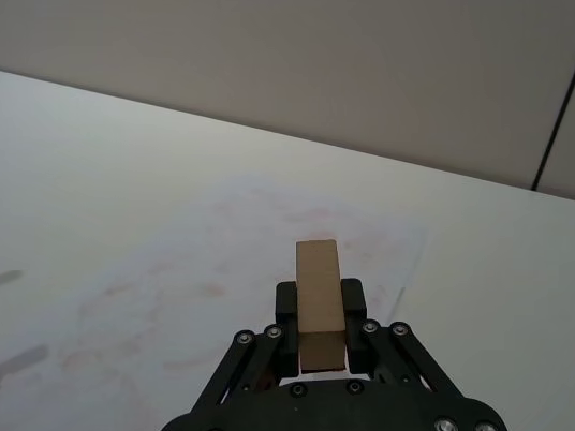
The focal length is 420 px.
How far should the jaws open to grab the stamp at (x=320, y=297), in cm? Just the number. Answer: 1.6
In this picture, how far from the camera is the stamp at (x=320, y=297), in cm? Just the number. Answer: 15.8
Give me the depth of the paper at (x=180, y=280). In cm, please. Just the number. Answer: 31.0
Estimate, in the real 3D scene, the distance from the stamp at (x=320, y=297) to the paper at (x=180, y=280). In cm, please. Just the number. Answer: 18.3
